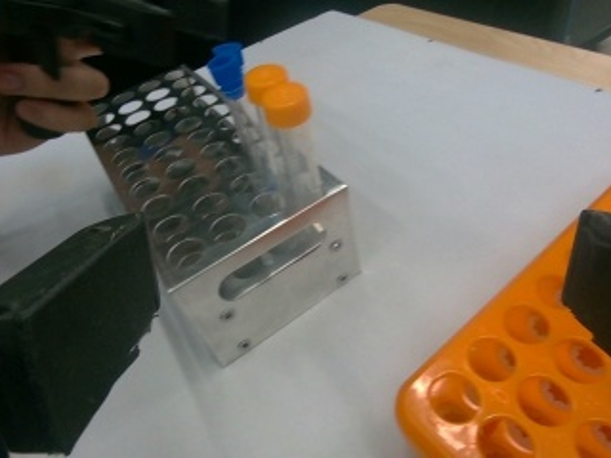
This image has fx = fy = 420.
> How far is it from pixel 69,210 over to pixel 415,279? [centimetres] Roughly is fine. Spell it out.
thirty-one centimetres
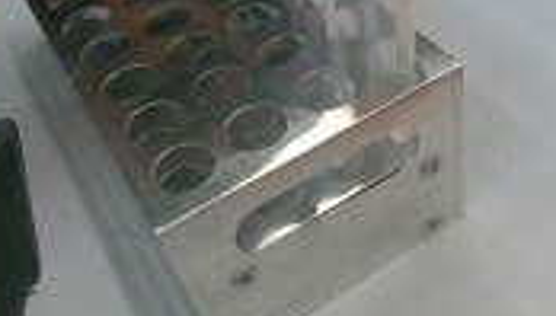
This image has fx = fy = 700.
> How far is it from pixel 135,221 over to pixel 209,308? [centimetres] Roughly is fine. Spell it out.
eight centimetres
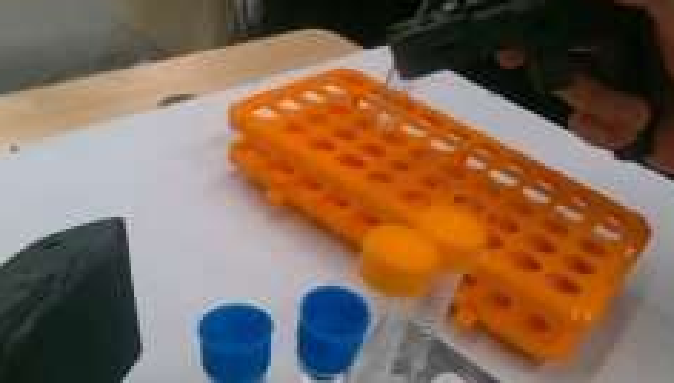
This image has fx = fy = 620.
> How far is it from pixel 564,147 over to pixel 149,21? [centimetres] Roughly is fine. Spell it out.
one hundred eighty-six centimetres
